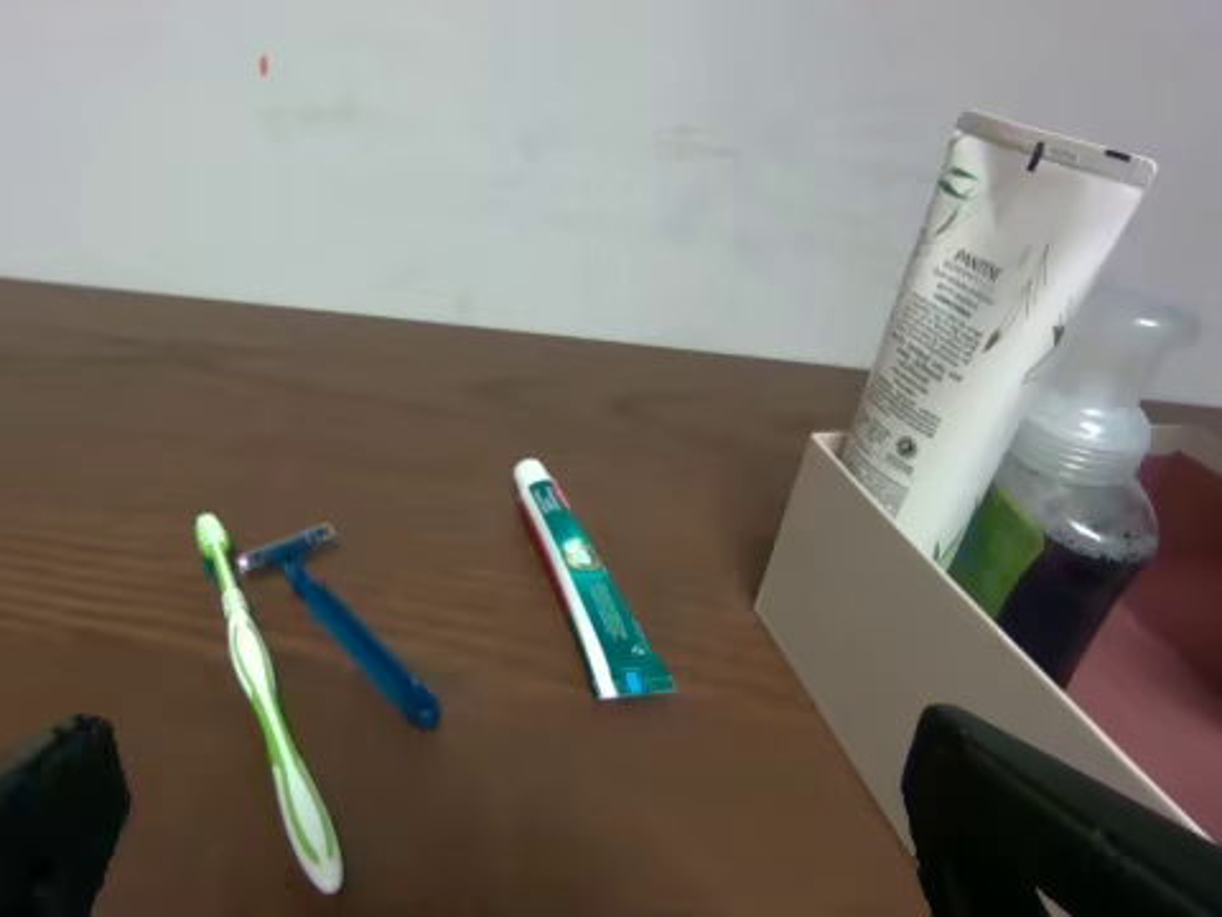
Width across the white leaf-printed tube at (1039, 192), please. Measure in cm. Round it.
Roughly 6cm.

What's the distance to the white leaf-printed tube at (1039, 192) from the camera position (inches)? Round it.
Somewhere near 10in.

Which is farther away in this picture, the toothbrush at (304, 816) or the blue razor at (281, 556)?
The blue razor is further.

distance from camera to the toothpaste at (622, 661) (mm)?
Roughly 325mm.

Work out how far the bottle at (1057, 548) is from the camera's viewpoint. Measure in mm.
About 269mm from the camera.

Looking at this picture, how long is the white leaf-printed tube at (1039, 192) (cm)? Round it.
Probably 13cm.

